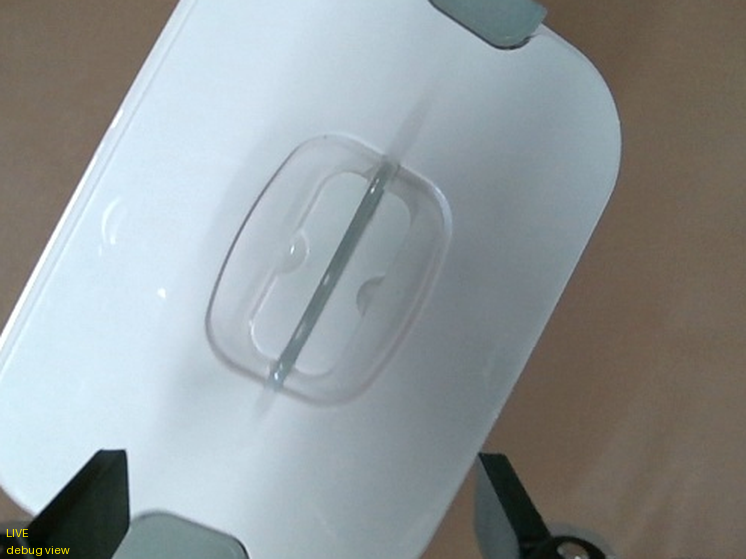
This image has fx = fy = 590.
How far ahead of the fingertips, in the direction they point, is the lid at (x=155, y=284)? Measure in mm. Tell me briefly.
Approx. 113 millimetres.

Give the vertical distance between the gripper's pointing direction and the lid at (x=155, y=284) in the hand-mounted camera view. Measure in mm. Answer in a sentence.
Go 34 millimetres up.

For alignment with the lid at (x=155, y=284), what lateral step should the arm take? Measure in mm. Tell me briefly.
Maybe 77 millimetres to the left.

